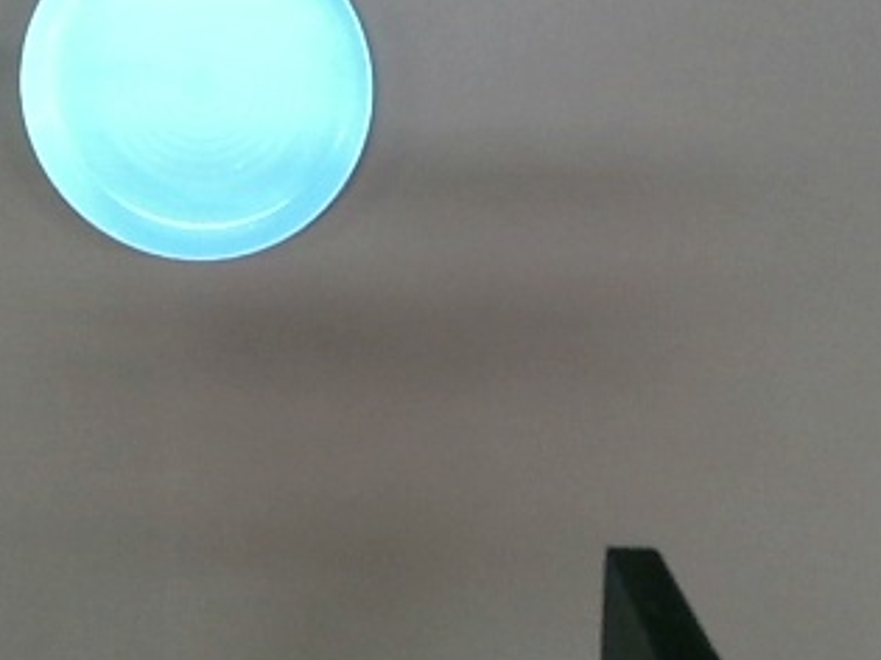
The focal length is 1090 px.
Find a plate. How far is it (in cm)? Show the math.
Location: (197, 65)
Edges: (20, 85), (370, 85)
Size in pixels = 370 - 20 = 350 px
Actual size ≈ 18.7 cm
Depth = focal length * actual size / size in pixels = 1090 * 18.7 / 350 = 58.2 cm
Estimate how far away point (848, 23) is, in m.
0.59
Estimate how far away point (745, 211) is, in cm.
60.6
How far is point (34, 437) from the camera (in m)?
0.63
